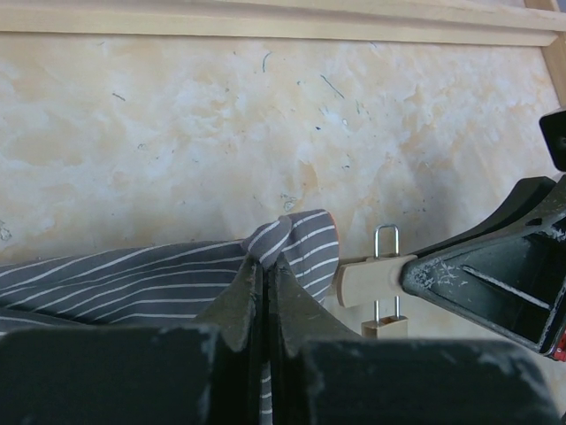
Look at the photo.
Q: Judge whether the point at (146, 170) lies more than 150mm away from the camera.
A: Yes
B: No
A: A
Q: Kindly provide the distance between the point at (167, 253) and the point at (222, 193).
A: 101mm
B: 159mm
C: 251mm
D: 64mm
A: D
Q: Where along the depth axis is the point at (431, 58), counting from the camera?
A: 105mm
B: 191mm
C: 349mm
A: C
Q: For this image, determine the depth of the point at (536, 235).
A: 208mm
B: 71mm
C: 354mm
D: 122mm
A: A
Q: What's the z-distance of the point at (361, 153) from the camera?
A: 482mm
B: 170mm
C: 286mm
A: C
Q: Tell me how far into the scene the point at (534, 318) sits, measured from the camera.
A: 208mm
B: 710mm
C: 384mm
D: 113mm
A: A
